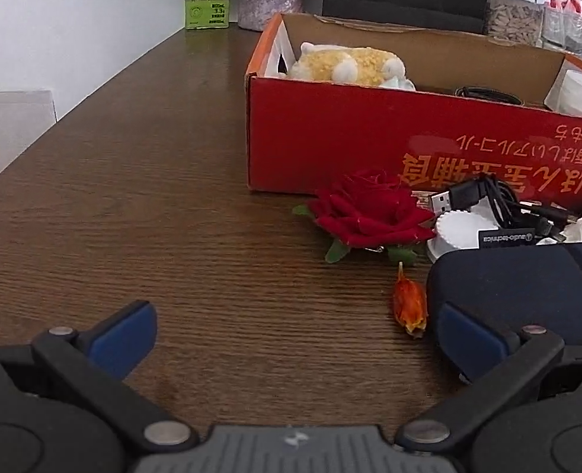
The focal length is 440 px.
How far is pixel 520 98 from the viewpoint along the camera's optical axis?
428 millimetres

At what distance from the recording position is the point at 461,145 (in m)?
0.231

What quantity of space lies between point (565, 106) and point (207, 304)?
263 mm

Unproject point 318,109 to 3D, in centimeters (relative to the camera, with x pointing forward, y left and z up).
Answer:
(22.6, -1.4, 6.6)

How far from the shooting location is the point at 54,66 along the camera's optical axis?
79.1cm

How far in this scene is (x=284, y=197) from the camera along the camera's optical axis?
0.263 m

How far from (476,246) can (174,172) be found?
189 mm

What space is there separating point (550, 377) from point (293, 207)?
0.608ft

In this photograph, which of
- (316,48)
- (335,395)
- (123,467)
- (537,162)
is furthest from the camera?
(316,48)

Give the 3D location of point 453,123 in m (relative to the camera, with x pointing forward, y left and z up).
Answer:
(0.223, -0.088, 0.060)

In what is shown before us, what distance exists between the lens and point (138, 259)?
0.212m

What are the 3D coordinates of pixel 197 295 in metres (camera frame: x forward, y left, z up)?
(0.196, 0.042, -0.027)

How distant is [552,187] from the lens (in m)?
0.245

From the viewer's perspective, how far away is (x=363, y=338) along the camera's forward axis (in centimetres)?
18.1

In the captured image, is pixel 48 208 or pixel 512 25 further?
pixel 512 25

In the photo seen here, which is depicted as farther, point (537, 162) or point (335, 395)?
point (537, 162)

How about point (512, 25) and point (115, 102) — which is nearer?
point (115, 102)

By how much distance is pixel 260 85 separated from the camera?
219mm

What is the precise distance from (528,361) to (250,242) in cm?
16.5

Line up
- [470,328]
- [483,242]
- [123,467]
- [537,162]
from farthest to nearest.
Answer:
[537,162]
[483,242]
[470,328]
[123,467]

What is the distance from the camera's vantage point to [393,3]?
581mm

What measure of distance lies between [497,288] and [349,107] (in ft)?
0.391

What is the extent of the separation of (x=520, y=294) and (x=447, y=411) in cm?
11.3
